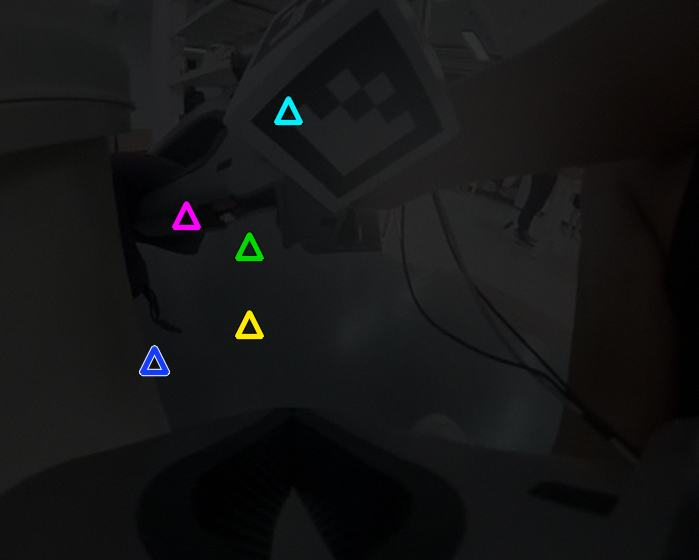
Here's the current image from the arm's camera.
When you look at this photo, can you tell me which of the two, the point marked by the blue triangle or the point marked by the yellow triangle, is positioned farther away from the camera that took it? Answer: The point marked by the yellow triangle.
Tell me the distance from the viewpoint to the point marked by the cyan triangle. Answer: About 7.7 centimeters.
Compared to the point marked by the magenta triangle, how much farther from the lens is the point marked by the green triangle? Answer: About 71.5 centimeters.
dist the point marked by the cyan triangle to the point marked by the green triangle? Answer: About 82.8 centimeters.
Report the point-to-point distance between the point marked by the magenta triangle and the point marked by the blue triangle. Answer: About 41.0 centimeters.
